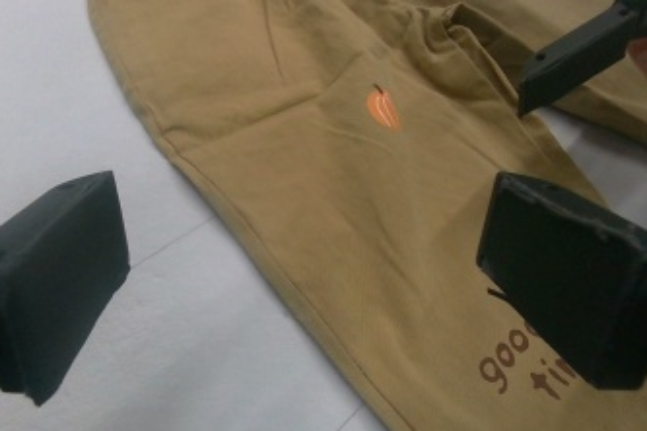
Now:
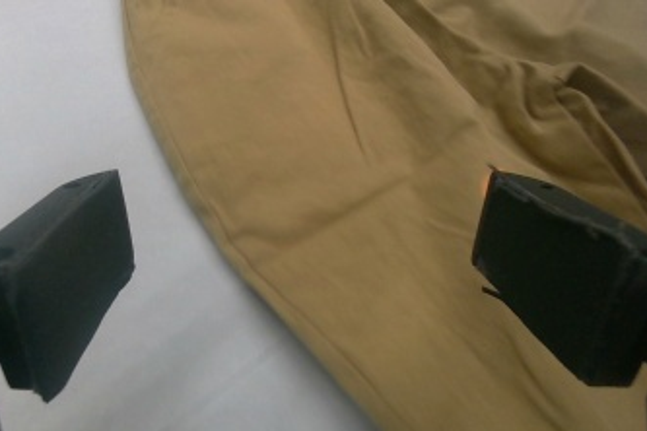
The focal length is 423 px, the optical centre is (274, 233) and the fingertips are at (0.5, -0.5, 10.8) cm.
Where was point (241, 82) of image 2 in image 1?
[181, 22]
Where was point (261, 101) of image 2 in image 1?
[197, 36]
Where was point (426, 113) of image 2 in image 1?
[331, 46]
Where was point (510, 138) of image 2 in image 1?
[415, 71]
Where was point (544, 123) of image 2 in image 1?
[440, 54]
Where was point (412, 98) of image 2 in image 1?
[322, 36]
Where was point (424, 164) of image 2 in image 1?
[328, 85]
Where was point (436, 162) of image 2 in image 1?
[337, 83]
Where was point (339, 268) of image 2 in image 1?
[254, 156]
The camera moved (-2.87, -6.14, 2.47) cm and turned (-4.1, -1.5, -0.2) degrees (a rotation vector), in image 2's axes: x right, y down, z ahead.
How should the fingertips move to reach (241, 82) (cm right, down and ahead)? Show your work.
In image 1: (181, 22)
Lens distortion: small
Corrected for the turn = (181, 22) rotated by (4.1, 1.5, 0.2) degrees = (190, -16)
Shift in y = -16 − 82 = -98 px
Pixels from centre = -16 − 233 = -249 px
Depth = (focal length × move down − pixels from centre × move ahead) ÷ shift = (423 × (-6.14) − (-249) × 2.47) ÷ (-98) = (-2597.22 − (-615.03)) ÷ (-98) = -1982.19 ÷ (-98) = 20.2 cm
Right of the camera = (x − centre x) × depth ÷ focal length = (241 − 274) × 20.2 ÷ 423 = -1.6 cm
Down from the camera = (y − centre y) × depth ÷ focal length = (82 − 233) × 20.2 ÷ 423 = -7.2 cm
Offset = (right, down, depth) − fingertips = (-1.6, -7.2, 20.2) − (0.5, -0.5, 10.8) = (-2.1, -6.7, 9.4) cm
Would closing now pinch that exact spot? no
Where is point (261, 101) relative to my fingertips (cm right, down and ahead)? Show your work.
In image 1: (197, 36)
Lens distortion: small
Corrected for the turn = (197, 36) rotated by (4.1, 1.5, 0.2) degrees = (207, -1)
Shift in y = -1 − 101 = -102 px
Pixels from centre = -1 − 233 = -234 px
Depth = (focal length × move down − pixels from centre × move ahead) ÷ shift = (423 × (-6.14) − (-234) × 2.47) ÷ (-102) = (-2597.22 − (-577.98)) ÷ (-102) = -2019.24 ÷ (-102) = 19.8 cm
Right of the camera = (x − centre x) × depth ÷ focal length = (261 − 274) × 19.8 ÷ 423 = -0.6 cm
Down from the camera = (y − centre y) × depth ÷ focal length = (101 − 233) × 19.8 ÷ 423 = -6.2 cm
Offset = (right, down, depth) − fingertips = (-0.6, -6.2, 19.8) − (0.5, -0.5, 10.8) = (-1.1, -5.7, 9.0) cm
Would closing now pinch that exact spot? no
